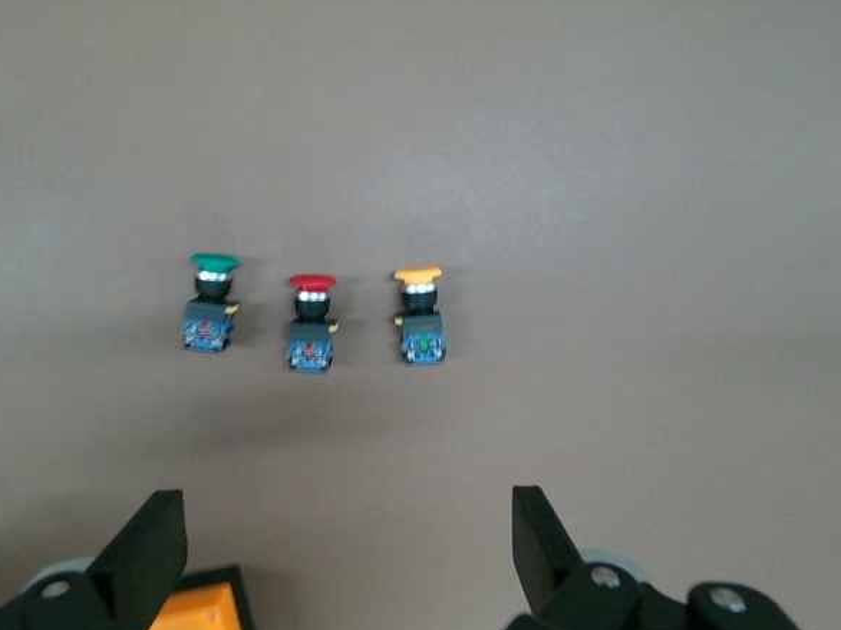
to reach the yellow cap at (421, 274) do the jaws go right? Yep.
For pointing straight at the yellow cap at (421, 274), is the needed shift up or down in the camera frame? Up from the camera's view.
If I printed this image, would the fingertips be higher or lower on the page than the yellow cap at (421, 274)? In the image, the fingertips appear lower than the yellow cap at (421, 274).
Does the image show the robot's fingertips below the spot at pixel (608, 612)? Nope.
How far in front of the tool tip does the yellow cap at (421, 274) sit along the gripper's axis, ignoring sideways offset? About 28.7 centimetres along the axis.
